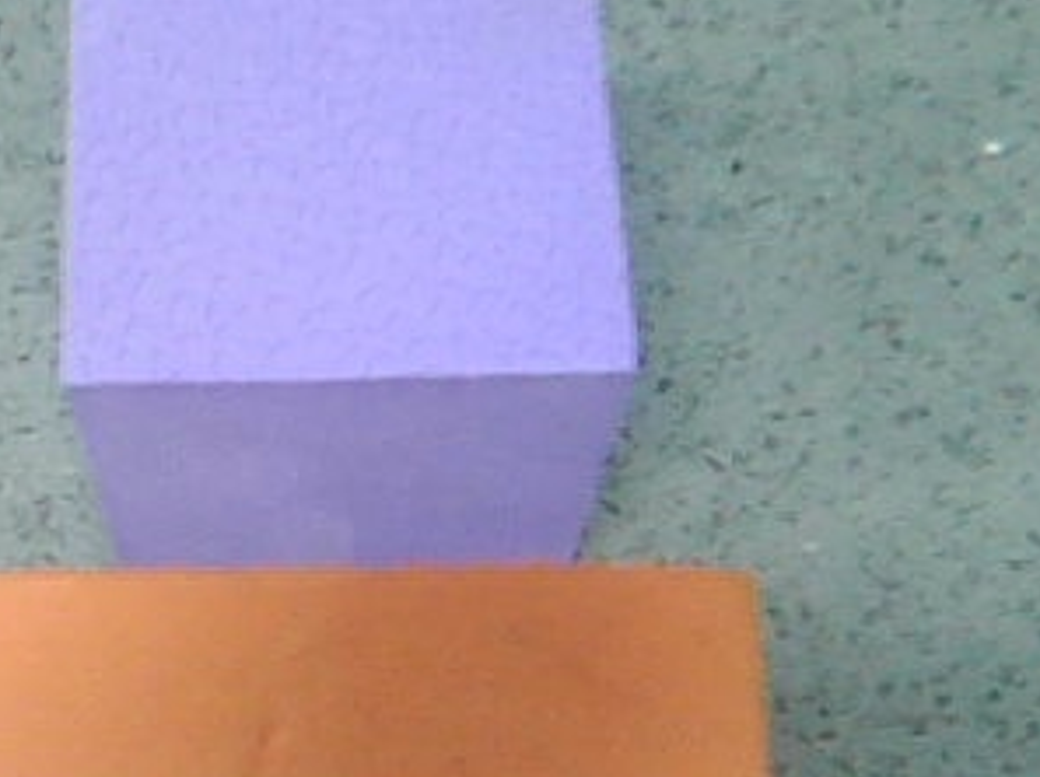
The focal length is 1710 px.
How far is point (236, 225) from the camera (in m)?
0.183
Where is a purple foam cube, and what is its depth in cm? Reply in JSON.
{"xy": [355, 348], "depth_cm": 17.7}
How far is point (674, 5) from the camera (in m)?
0.267
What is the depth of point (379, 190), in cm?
18.5
